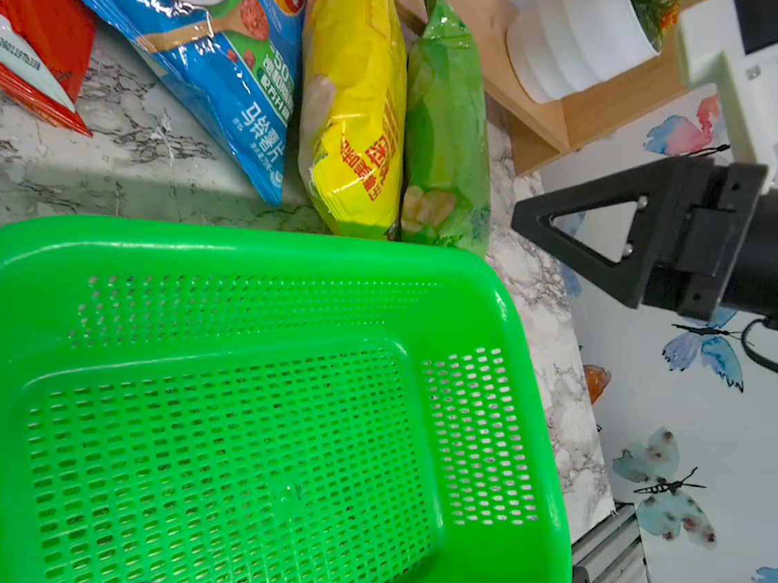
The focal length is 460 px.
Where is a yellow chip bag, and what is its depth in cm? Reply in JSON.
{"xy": [354, 57], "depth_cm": 28.7}
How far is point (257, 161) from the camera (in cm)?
30.4
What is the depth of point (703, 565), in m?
0.63
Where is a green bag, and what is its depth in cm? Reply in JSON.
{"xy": [446, 197], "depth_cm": 31.3}
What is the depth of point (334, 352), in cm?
35.7
